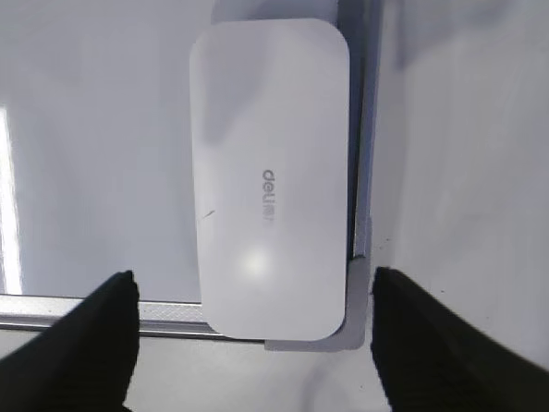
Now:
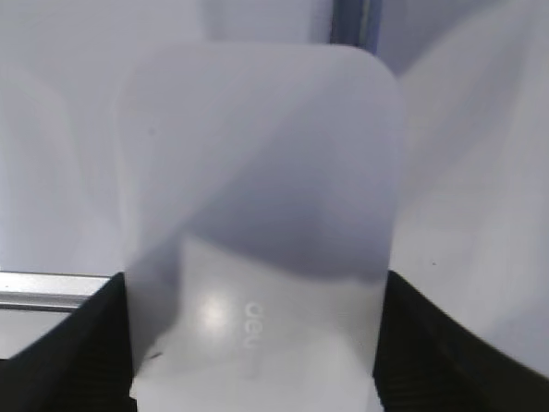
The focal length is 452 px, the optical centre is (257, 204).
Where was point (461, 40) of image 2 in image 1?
[453, 86]
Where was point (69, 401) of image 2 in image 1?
on the gripper
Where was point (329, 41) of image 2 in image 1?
hidden
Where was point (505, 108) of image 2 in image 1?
[498, 144]
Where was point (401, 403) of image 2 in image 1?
on the gripper
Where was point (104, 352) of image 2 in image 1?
on the gripper
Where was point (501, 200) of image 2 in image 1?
[503, 229]
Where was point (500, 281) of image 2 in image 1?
[510, 308]
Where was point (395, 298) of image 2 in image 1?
on the gripper
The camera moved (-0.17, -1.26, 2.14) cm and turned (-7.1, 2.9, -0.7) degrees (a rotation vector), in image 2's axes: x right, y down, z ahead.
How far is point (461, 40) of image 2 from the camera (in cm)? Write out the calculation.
In image 1: (453, 86)
Lens distortion: small
Corrected for the turn = (453, 86) rotated by (7.1, -2.9, 0.7) degrees = (435, 29)
Parallax in x = 435 - 461 = -26 px
Pixels from centre = 435 - 257 = 178 px
Depth = (focal length * move right - pixels from centre * move ahead) / parallax = (452 * (-0.17) - 178 * 2.14) / (-26) = (-76.84 - 380.92) / (-26) = -457.76 / (-26) = 17.6 cm
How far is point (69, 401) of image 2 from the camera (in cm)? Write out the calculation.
In image 1: it moves with the camera, so can't triangulate
Estimated depth ~ 7.6 cm
